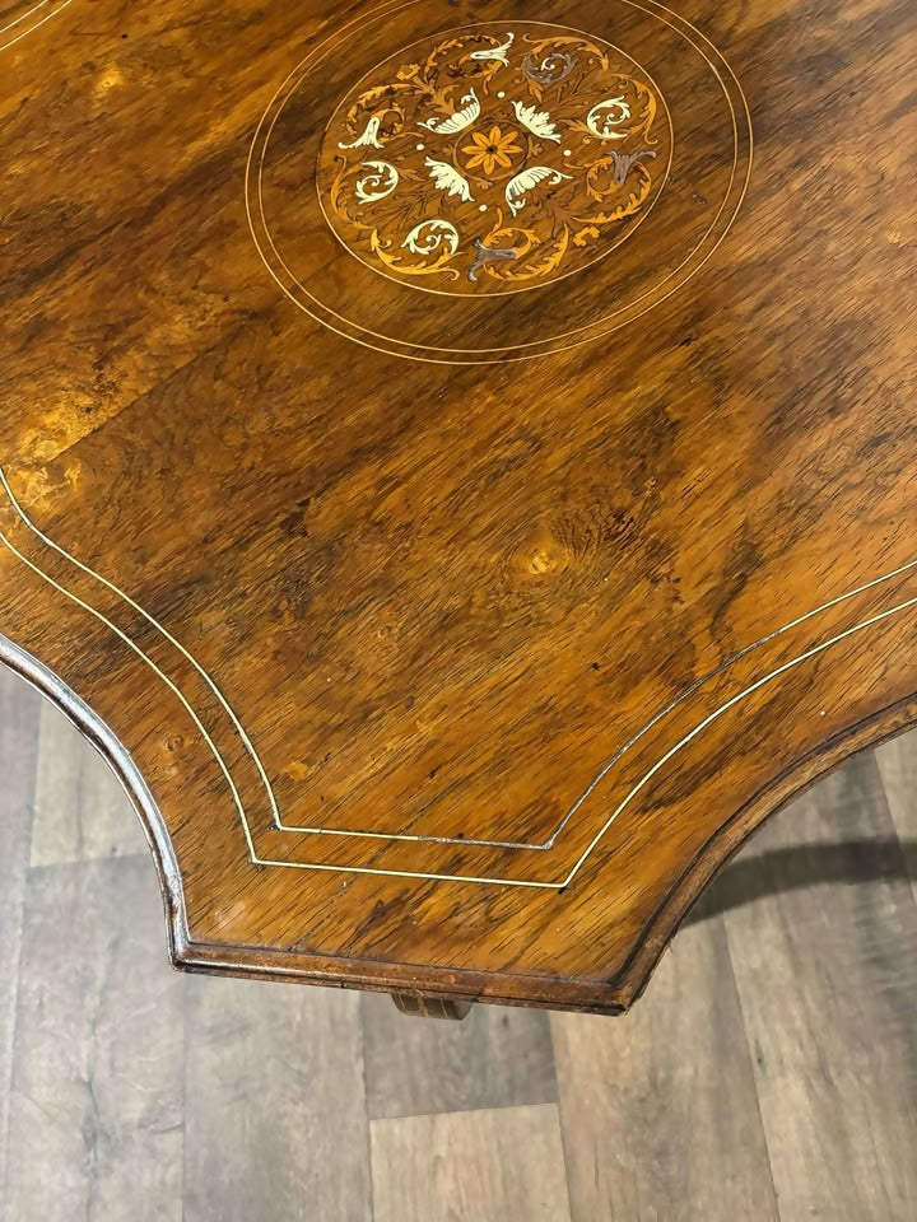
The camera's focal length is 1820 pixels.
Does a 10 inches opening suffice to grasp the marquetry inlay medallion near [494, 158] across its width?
yes
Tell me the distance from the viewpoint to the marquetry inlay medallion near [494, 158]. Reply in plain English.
From the viewpoint of this photo, the marquetry inlay medallion near [494, 158] is 35.9 inches away.
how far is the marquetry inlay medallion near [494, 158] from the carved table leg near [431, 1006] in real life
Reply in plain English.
The Euclidean distance from the carved table leg near [431, 1006] to the marquetry inlay medallion near [494, 158] measures 16.5 inches.
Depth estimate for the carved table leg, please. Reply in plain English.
By my estimate, the carved table leg is 31.1 inches from the camera.
